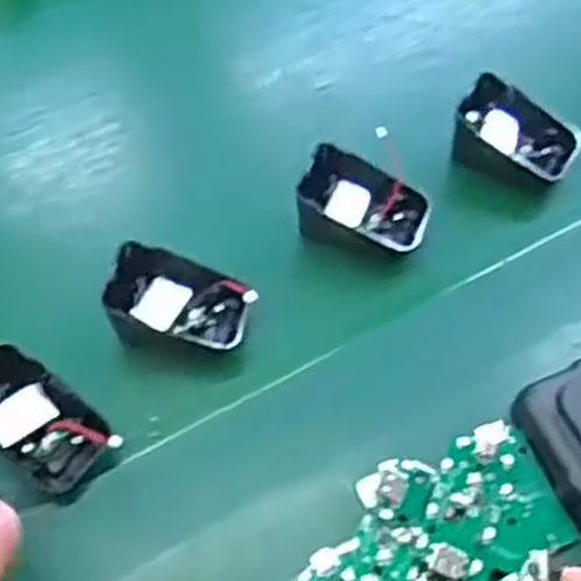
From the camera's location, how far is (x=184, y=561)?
396 mm

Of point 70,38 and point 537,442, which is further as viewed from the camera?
point 70,38

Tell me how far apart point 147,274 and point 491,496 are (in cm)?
19.7

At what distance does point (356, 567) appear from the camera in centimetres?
38.4

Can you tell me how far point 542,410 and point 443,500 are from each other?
6.4cm

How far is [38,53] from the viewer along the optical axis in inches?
28.94

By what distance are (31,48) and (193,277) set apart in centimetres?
35.7

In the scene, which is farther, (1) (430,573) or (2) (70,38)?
(2) (70,38)

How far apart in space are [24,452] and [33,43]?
1.365ft

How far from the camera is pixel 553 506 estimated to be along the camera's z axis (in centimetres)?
40.1

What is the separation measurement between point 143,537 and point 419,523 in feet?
0.530

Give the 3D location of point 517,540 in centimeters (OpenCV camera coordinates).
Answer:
(9.9, 10.9, 38.8)

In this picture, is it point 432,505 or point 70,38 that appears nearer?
point 432,505

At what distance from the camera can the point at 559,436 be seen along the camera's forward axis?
15.99 inches

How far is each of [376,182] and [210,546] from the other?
21.4 centimetres

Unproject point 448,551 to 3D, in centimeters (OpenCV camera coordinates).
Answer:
(6.7, 11.1, 38.1)

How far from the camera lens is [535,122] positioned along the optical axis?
52.3 cm

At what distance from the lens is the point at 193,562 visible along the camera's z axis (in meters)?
0.395

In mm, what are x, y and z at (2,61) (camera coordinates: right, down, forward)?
(-220, -175, 718)

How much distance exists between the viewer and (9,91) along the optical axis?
2.396ft

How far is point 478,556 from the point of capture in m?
0.382
